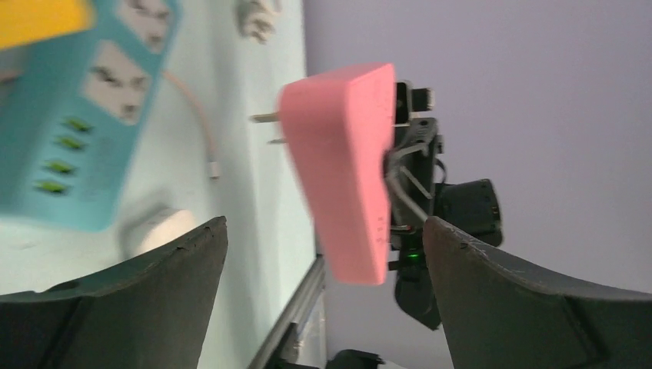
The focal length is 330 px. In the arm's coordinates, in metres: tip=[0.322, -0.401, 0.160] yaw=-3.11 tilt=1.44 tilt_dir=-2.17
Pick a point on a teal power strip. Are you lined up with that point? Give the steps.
Teal power strip: at (78, 103)
Spot straight below the gripper: (109, 224)
Gap right in the image ≈ -0.023 m
Gap up in the image ≈ 0.058 m
Image right, in the arm's axes = (cos(yaw), sin(yaw)) = (cos(-3.11), sin(-3.11)) = (-1.000, -0.032)
Image up, in the arm's axes = (-sin(yaw), cos(yaw)) = (0.032, -1.000)
Move = gap right × image right + gap up × image up = -0.023 × (-1.000, -0.032) + 0.058 × (0.032, -1.000) = (0.025, -0.057) m
New position = tip + move = (0.322, -0.401) + (0.025, -0.057) = (0.347, -0.458) m
Length of the move = √(0.025² + (-0.057)²) = 0.062 m
Lined up (within 0.02 m)? 0.062 ≥ 0.02, so no
